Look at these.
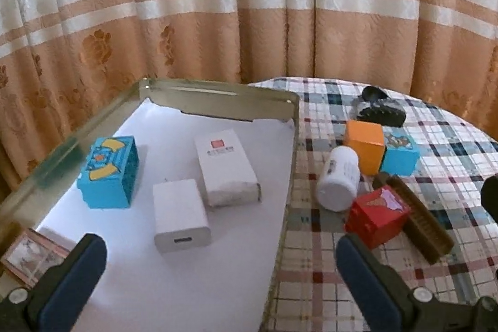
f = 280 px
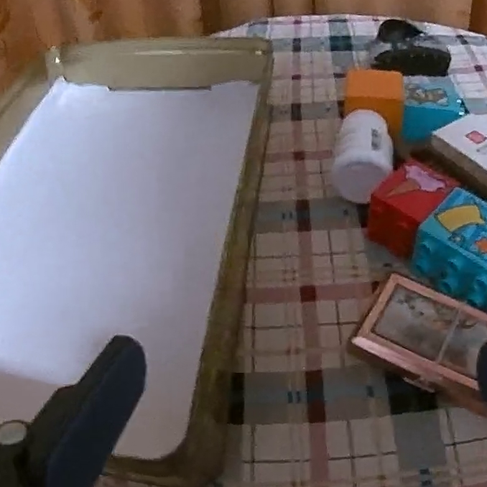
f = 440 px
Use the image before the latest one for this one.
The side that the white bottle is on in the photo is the right.
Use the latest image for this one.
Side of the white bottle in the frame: right.
